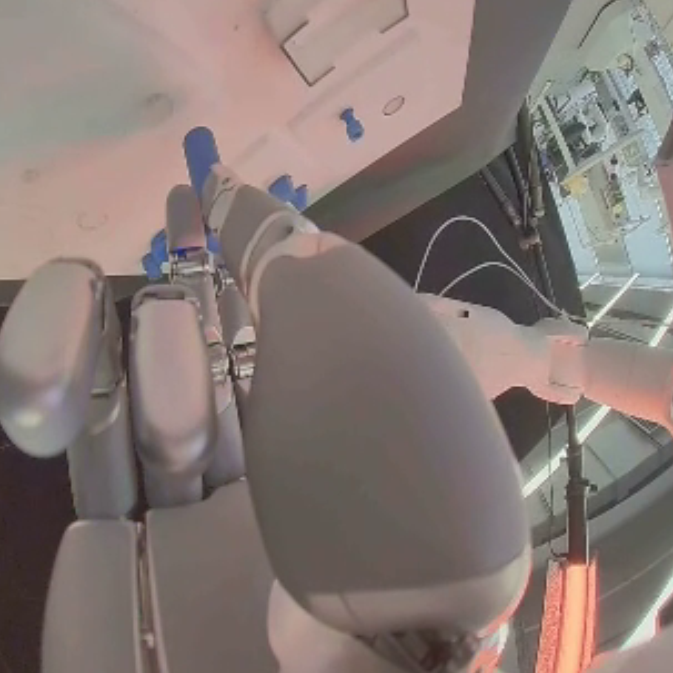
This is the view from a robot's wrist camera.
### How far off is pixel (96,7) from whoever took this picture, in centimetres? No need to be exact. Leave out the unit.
6

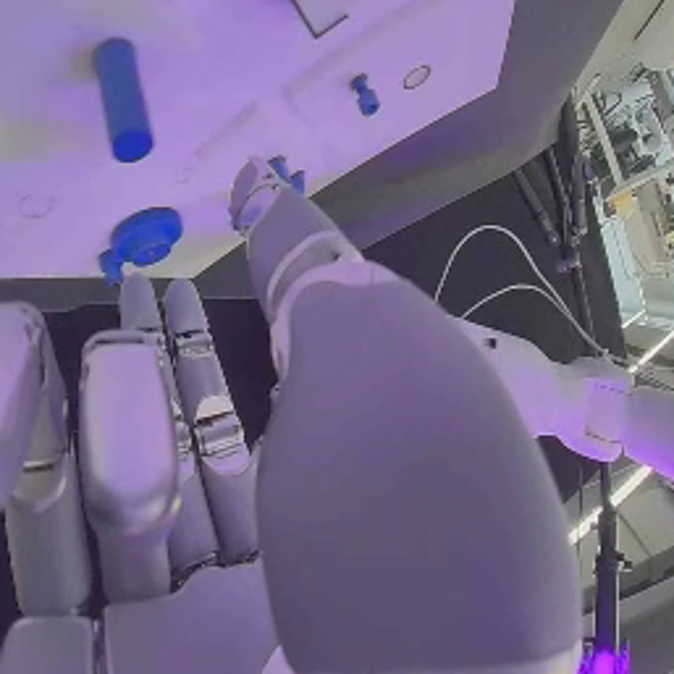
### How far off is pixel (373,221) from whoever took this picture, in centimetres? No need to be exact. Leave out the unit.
57

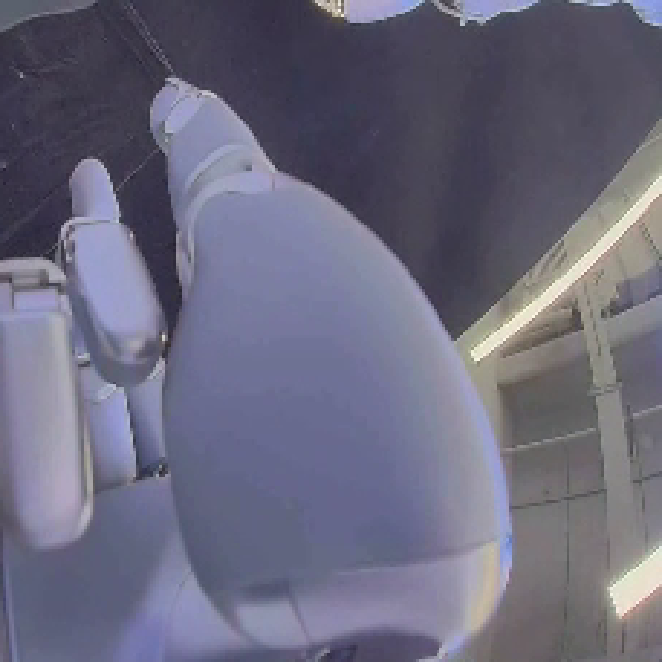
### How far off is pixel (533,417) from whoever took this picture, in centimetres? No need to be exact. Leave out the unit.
268

